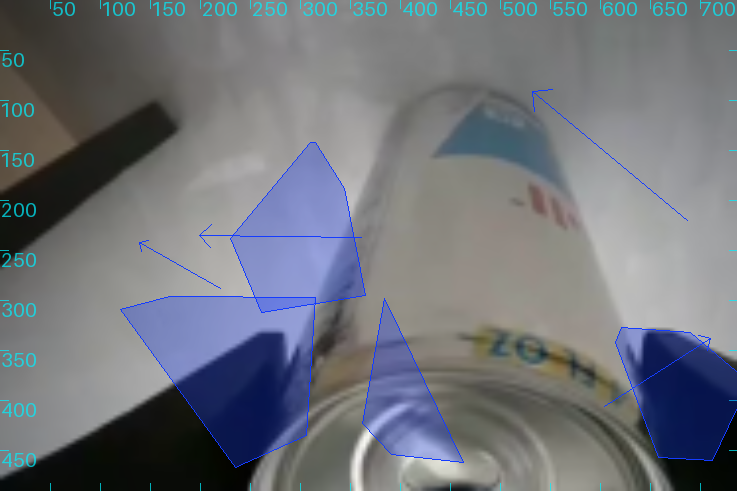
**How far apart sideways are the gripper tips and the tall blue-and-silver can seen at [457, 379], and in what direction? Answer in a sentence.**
The lateral shift required before the jaws line up with the tall blue-and-silver can seen at [457, 379] is 0.3 centimeters left.

